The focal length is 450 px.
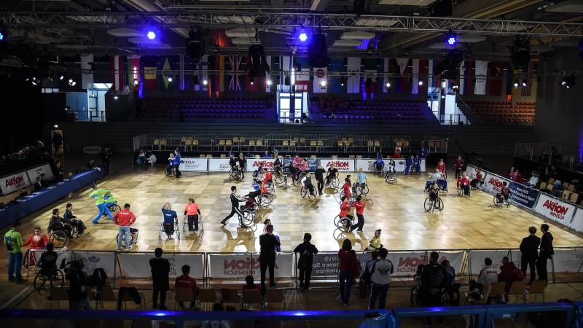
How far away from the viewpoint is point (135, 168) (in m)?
29.2

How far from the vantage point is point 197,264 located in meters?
11.4

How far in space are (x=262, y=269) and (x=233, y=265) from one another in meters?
0.97

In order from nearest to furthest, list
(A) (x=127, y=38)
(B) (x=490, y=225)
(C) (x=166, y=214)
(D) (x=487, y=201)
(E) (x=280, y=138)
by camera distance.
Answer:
(C) (x=166, y=214) → (B) (x=490, y=225) → (D) (x=487, y=201) → (A) (x=127, y=38) → (E) (x=280, y=138)

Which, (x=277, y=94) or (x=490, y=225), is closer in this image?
(x=490, y=225)

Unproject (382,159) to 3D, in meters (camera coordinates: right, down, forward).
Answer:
(5.99, -0.31, 29.72)

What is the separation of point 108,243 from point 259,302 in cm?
782

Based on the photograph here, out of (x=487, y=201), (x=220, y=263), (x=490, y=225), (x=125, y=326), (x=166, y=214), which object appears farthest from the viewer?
(x=487, y=201)

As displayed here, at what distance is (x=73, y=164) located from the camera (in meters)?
30.3

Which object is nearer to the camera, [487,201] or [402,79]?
[487,201]

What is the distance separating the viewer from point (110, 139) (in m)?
36.3

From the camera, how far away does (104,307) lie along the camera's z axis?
33.0 feet

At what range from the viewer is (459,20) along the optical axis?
1711 cm

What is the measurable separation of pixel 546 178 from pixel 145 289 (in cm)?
2174

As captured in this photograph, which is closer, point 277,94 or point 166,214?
point 166,214

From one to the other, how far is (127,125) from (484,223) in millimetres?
28329

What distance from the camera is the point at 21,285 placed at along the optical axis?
11.3 m

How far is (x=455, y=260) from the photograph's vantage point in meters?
11.8

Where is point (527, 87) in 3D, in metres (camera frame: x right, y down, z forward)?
(21.73, -7.06, 41.69)

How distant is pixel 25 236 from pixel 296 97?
1115 inches

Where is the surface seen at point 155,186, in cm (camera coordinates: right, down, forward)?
(-712, 120, 2375)

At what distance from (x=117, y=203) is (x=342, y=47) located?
746 inches

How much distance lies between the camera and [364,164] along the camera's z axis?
29453 millimetres
